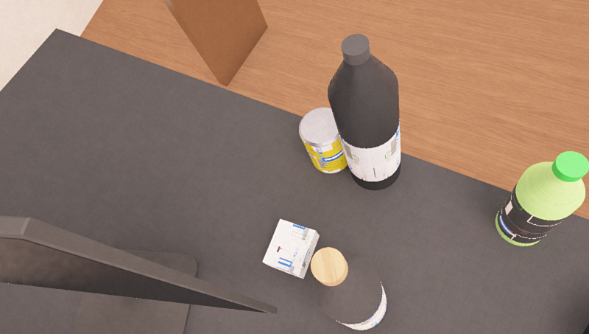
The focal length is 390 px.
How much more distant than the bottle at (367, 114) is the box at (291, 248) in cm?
In this image, the box at (291, 248) is behind the bottle at (367, 114) by roughly 16.5 centimeters.

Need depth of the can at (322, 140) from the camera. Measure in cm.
The can at (322, 140) sits 60.6 centimeters from the camera.

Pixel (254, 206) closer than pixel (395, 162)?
no

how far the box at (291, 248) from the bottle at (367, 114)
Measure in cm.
Measured in 3D, the distance from the box at (291, 248) to the bottle at (367, 114) is 27.0 centimeters.

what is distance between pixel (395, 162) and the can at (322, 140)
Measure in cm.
The distance separating pixel (395, 162) and the can at (322, 140) is roughly 11.9 centimeters.

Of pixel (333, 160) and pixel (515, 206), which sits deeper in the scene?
Comparing how far pixel (333, 160) and pixel (515, 206) are from the camera, the farther is pixel (333, 160).

